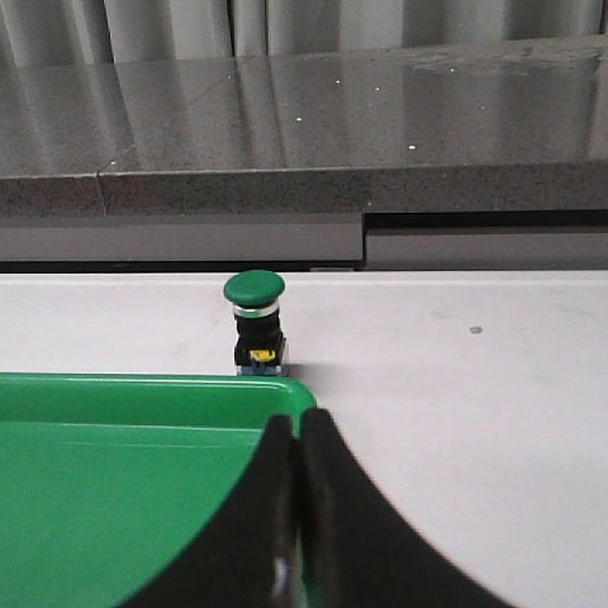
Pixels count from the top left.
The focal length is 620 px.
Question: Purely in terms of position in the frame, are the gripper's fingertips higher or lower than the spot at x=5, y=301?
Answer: lower

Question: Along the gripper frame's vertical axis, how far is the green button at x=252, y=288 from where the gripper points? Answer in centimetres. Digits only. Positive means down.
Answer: 6.3

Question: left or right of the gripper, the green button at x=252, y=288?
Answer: left

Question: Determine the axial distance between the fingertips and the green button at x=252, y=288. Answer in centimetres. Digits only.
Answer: 26.2

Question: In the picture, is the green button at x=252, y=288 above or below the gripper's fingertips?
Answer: above

